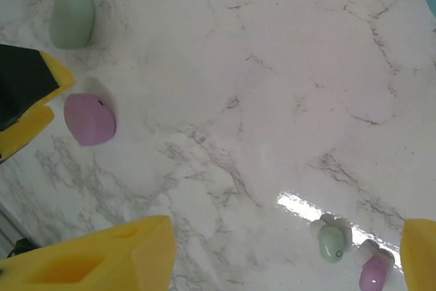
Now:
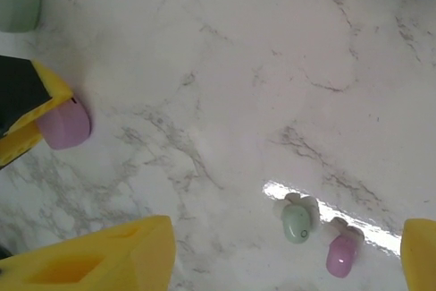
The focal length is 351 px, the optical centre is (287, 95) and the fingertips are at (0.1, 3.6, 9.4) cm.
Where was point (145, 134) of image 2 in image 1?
[187, 150]
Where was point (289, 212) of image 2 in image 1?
[326, 233]
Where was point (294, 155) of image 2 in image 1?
[331, 180]
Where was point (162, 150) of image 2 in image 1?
[203, 167]
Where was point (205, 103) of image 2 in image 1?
[248, 126]
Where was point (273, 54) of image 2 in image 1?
[316, 86]
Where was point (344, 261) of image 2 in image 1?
[376, 281]
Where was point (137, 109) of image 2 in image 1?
[180, 127]
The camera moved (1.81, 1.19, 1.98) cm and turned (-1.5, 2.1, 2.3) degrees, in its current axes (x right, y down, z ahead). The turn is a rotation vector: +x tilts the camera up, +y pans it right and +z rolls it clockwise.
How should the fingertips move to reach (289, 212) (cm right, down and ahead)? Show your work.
In image 1: (326, 233)
Lens distortion: small
Corrected for the turn = (326, 233) rotated by (1.5, -2.1, -2.3) degrees = (318, 221)
Disparity in x = 318 - 289 = 29 px
Pixels from centre = 318 - 287 = 31 px
Depth = (focal length * move right - pixels from centre * move ahead) / disparity = (351 * 1.81 - 31 * 1.98) / 29 = (635.31 - 61.38) / 29 = 573.93 / 29 = 19.8 cm
Right of the camera = (x - centre x) * depth / focal length = (289 - 287) * 19.8 / 351 = 0.1 cm
Down from the camera = (y - centre y) * depth / focal length = (212 - 95) * 19.8 / 351 = 6.6 cm
From the fingertips = (right, down, depth) - fingertips = (0.1, 6.6, 19.8) - (0.1, 3.6, 9.4) = (0.0, 3.0, 10.4) cm
Between the fingers? no
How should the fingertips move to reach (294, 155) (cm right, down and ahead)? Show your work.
In image 1: (331, 180)
Lens distortion: small
Corrected for the turn = (331, 180) rotated by (1.5, -2.1, -2.3) degrees = (321, 168)
Disparity in x = 321 - 294 = 27 px
Pixels from centre = 321 - 287 = 34 px
Depth = (focal length * move right - pixels from centre * move ahead) / disparity = (351 * 1.81 - 34 * 1.98) / 27 = (635.31 - 67.32) / 27 = 567.99 / 27 = 21.0 cm
Right of the camera = (x - centre x) * depth / focal length = (294 - 287) * 21.0 / 351 = 0.4 cm
Down from the camera = (y - centre y) * depth / focal length = (155 - 95) * 21.0 / 351 = 3.6 cm
From the fingertips = (right, down, depth) - fingertips = (0.4, 3.6, 21.0) - (0.1, 3.6, 9.4) = (0.3, 0.0, 11.6) cm
Between the fingers? no
